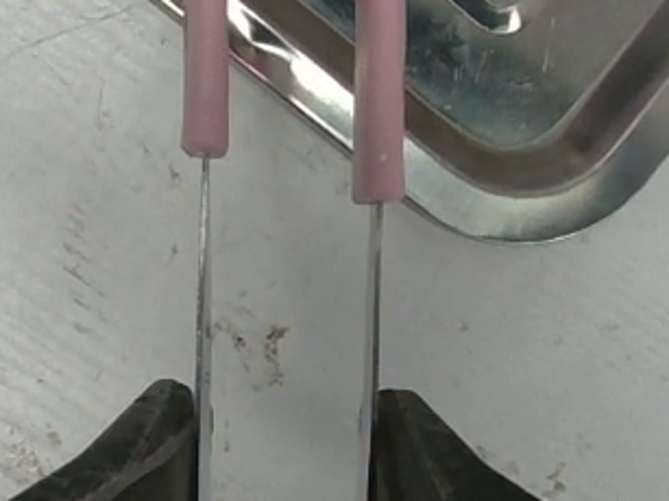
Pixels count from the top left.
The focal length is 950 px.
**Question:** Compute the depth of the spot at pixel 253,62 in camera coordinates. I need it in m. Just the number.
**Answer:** 0.206

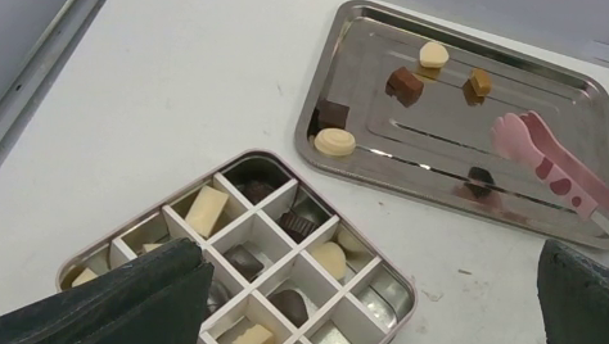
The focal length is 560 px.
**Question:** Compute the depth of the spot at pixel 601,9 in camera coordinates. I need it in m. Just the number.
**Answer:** 0.675

